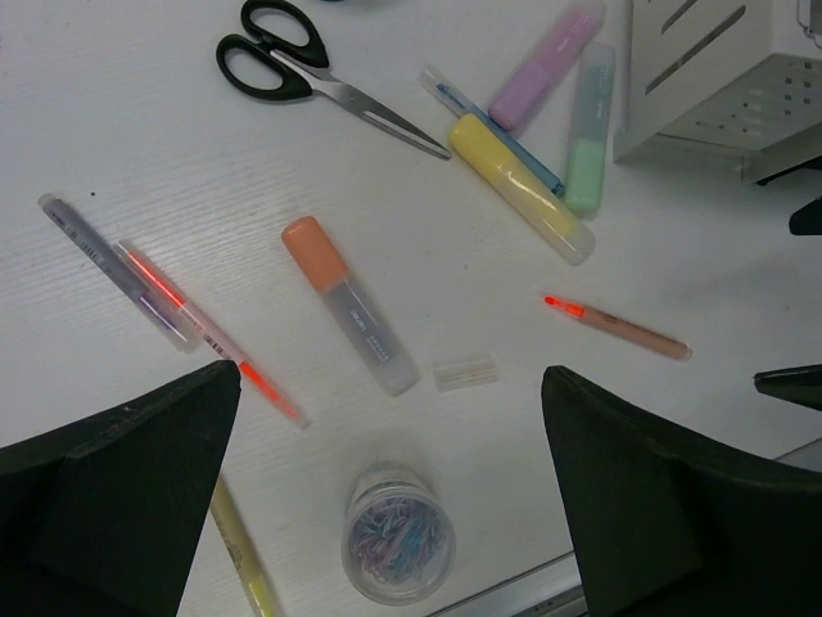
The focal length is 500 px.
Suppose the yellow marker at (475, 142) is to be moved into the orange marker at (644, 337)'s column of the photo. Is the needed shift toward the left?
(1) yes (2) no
(2) no
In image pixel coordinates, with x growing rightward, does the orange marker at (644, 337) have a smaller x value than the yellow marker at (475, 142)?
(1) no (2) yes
(1) no
